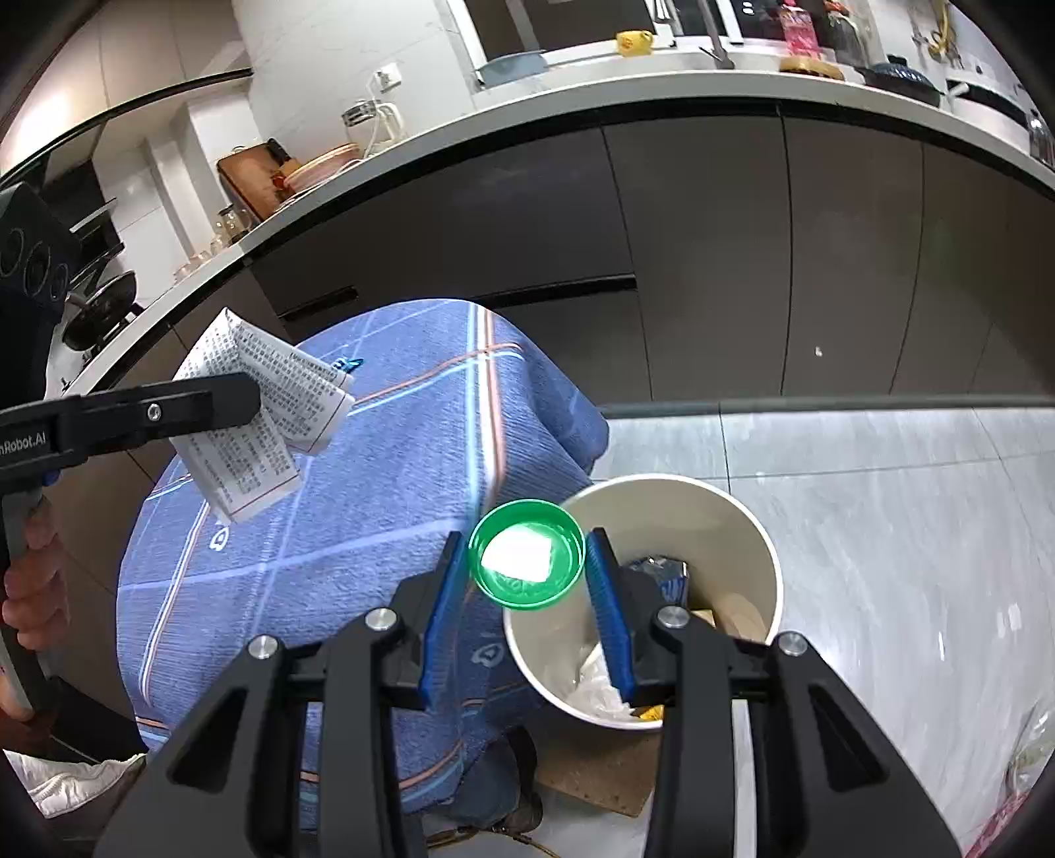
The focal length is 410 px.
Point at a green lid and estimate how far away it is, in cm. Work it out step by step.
Position in the image: (525, 549)
Opposite edges: (526, 499), (526, 609)
Apparent size = 609 - 499 = 110 px
Physical size ≈ 3.6 cm
Depth = focal length * physical size / apparent size = 410 * 3.6 / 110 = 13.4 cm
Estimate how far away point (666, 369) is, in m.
0.907
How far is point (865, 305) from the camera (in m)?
0.620
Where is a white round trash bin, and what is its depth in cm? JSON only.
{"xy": [686, 519], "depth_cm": 33.0}
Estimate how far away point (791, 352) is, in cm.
77.3
